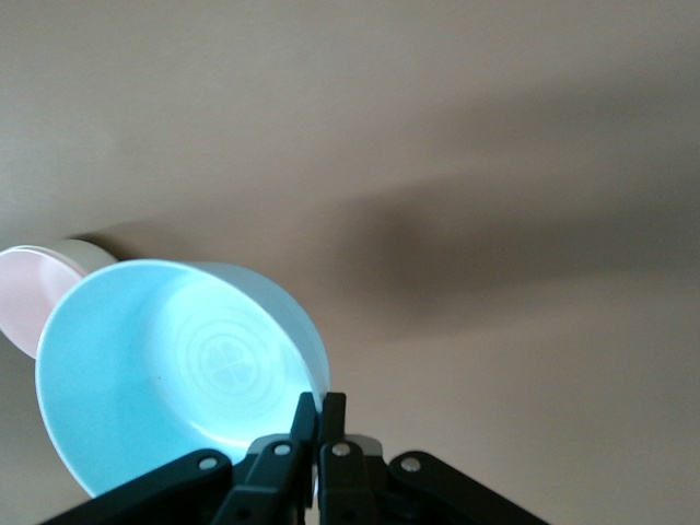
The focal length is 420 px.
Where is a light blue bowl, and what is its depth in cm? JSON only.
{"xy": [168, 360], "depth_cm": 19.7}
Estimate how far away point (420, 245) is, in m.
0.315
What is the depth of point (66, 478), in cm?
53.1
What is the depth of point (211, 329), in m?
0.193
